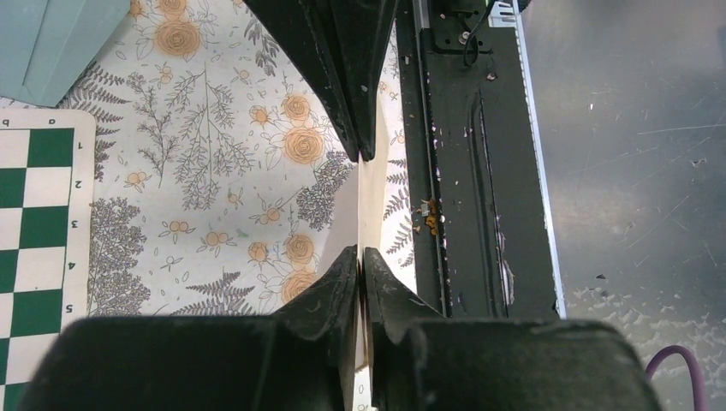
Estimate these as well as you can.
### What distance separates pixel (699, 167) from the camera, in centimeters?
45.2 cm

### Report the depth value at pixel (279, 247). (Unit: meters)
0.357 m

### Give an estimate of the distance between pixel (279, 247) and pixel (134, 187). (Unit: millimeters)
147 mm

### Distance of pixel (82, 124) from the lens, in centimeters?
34.6 cm

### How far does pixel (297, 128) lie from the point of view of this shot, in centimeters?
38.1 cm

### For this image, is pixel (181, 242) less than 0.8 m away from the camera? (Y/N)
Y

